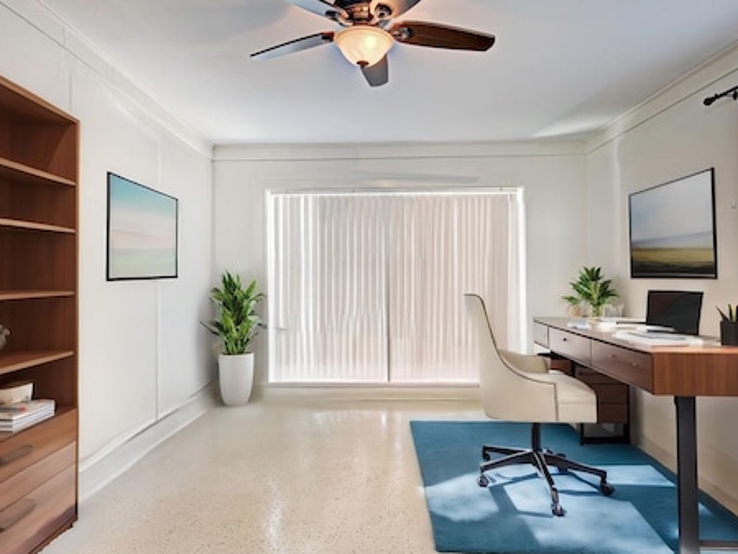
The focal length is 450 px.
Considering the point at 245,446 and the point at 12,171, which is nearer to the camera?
the point at 12,171

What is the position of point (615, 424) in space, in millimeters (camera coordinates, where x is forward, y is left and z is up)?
(3580, -1947, -1178)

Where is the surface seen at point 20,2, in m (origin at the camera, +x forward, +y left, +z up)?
(2.13, 1.64, 1.29)

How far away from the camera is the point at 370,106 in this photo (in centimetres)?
352

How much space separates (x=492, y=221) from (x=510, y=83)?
1746 mm

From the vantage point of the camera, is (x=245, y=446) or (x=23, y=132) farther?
(x=245, y=446)

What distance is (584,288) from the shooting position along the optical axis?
13.1 feet

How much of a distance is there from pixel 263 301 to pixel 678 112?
12.4ft

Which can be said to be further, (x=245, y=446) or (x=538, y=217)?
(x=538, y=217)

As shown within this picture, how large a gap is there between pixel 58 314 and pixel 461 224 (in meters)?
3.62

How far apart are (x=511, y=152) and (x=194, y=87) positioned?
3020 millimetres

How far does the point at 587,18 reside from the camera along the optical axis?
2.38 meters

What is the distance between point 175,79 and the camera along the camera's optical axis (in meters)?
3.06

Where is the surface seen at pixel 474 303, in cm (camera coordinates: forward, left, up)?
(277, -64, -17)

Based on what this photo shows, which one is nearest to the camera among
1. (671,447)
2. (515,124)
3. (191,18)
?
(191,18)

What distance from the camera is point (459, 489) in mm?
2653

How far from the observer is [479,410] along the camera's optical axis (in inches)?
169

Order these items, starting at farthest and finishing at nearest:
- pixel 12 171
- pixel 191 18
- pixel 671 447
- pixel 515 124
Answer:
pixel 515 124 → pixel 671 447 → pixel 191 18 → pixel 12 171

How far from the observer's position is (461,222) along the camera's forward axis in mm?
4710

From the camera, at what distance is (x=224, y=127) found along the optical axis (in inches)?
159

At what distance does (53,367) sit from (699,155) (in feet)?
12.8

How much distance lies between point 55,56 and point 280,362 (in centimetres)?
319

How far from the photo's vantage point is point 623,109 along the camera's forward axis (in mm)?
3685
